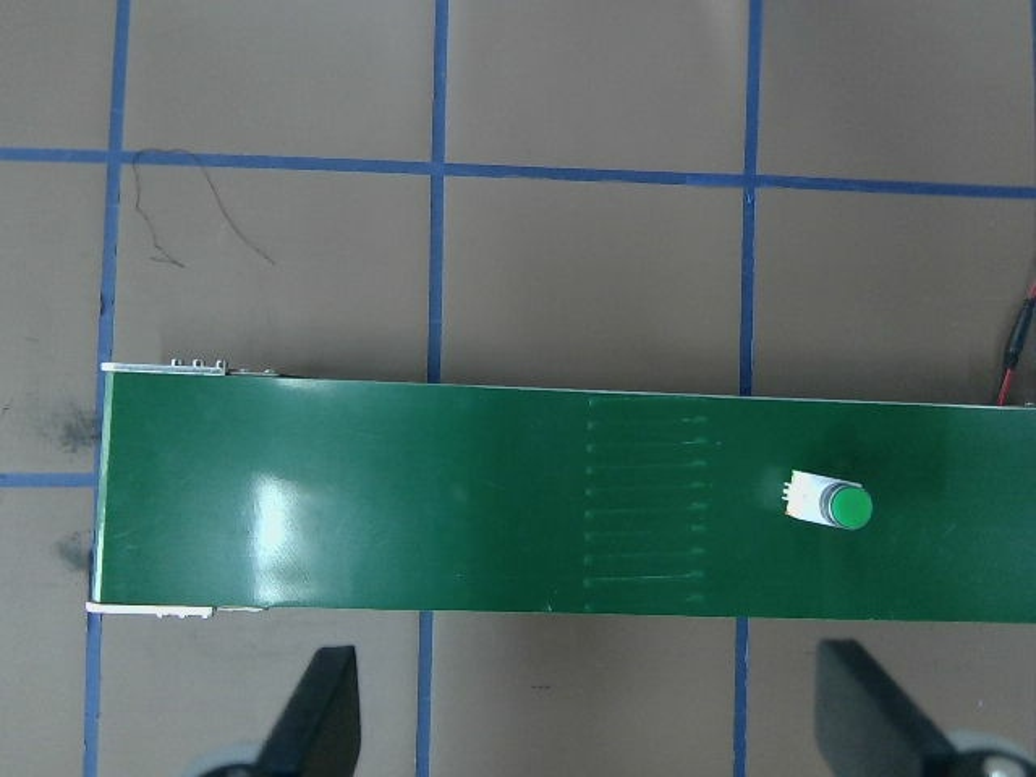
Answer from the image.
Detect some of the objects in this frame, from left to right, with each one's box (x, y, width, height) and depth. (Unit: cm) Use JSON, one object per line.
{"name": "green conveyor belt", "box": [92, 372, 944, 250], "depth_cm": 48.7}
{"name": "green and white button", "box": [783, 471, 91, 60], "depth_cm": 46.9}

